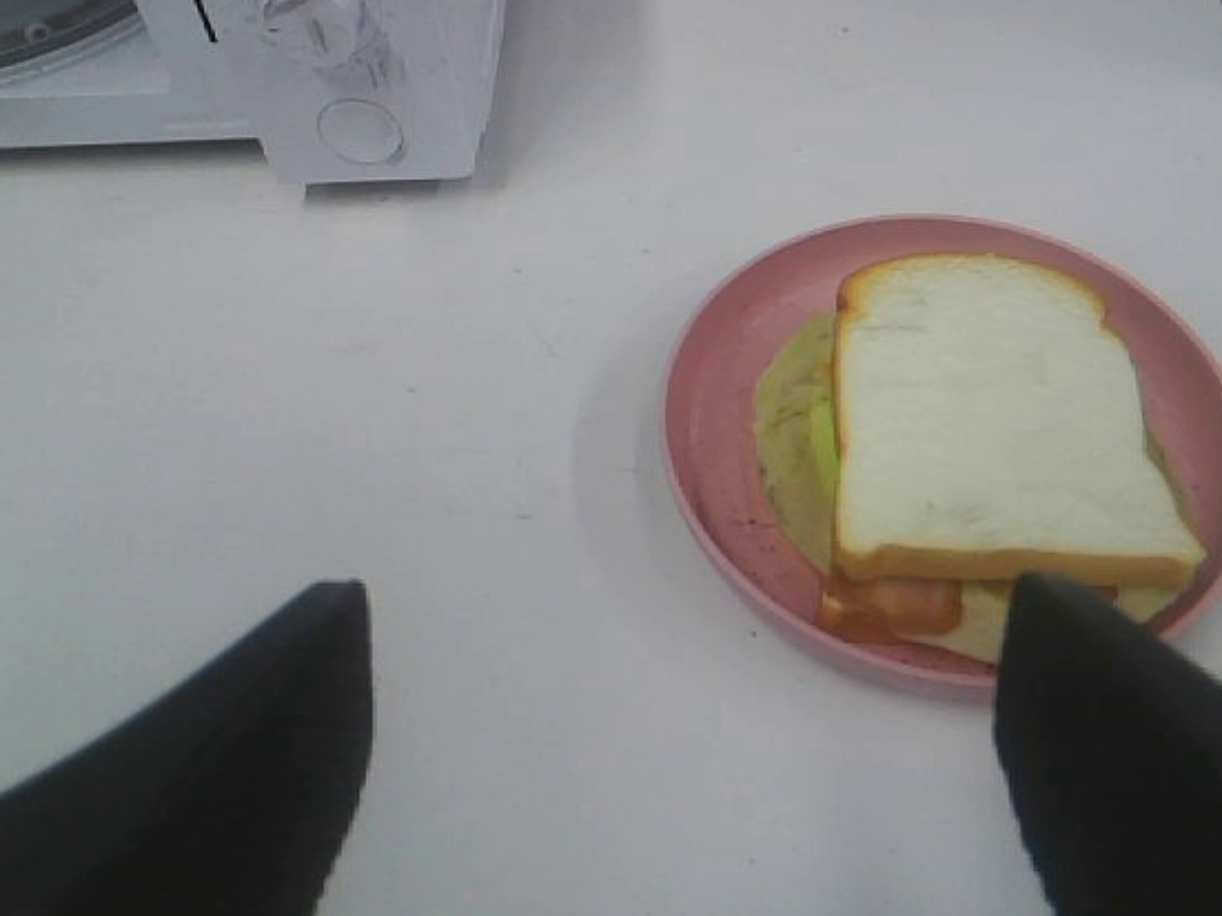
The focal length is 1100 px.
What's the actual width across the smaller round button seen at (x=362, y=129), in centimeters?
3.6 centimeters
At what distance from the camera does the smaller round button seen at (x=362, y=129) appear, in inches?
19.5 inches
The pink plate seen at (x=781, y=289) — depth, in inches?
18.3 inches
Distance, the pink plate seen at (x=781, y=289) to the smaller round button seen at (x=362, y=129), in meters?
0.200 meters
